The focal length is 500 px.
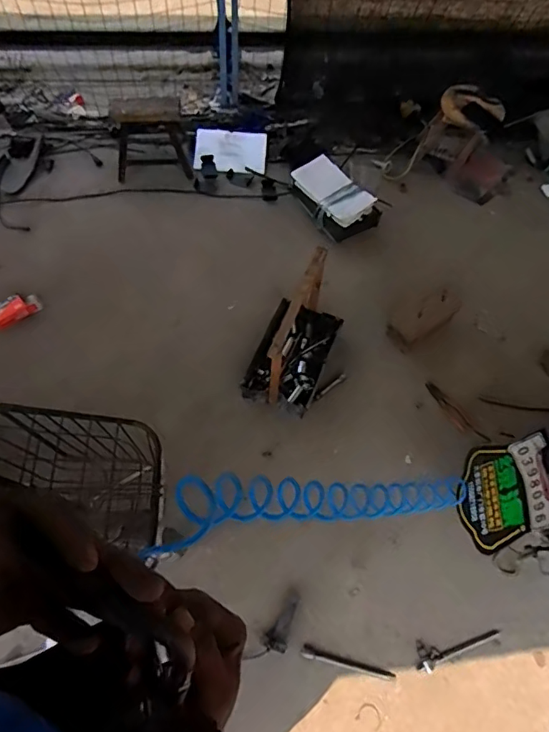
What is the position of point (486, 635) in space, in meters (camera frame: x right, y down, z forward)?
(0.528, 0.672, 1.242)

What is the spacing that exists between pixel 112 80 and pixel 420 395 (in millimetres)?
1833

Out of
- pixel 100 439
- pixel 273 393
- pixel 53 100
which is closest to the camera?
pixel 100 439

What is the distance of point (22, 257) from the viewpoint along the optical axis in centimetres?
184.2

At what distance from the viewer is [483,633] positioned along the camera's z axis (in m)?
1.245

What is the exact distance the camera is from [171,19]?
192.5 cm

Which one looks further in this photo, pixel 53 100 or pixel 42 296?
pixel 53 100

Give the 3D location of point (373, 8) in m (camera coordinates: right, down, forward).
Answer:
(0.352, -1.274, 1.773)

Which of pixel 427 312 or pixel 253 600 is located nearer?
pixel 253 600

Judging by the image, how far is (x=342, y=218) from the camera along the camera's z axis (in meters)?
1.753

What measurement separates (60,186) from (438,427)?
169.0cm

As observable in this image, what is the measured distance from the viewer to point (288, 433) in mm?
1472

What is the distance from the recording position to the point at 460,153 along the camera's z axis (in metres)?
1.887

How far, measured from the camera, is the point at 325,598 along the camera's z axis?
1.269 m

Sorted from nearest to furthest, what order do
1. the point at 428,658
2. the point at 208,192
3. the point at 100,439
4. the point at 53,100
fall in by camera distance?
1. the point at 100,439
2. the point at 428,658
3. the point at 208,192
4. the point at 53,100

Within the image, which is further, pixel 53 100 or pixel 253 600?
pixel 53 100

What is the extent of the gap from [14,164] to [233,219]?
37.40 inches

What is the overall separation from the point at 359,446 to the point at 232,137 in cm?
137.3

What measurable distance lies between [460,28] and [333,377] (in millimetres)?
1411

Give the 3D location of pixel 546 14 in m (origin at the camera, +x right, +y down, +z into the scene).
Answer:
(0.979, -1.266, 1.789)

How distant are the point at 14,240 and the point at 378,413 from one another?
1459 mm

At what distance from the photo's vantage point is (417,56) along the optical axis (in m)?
1.936

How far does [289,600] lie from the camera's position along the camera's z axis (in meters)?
1.264
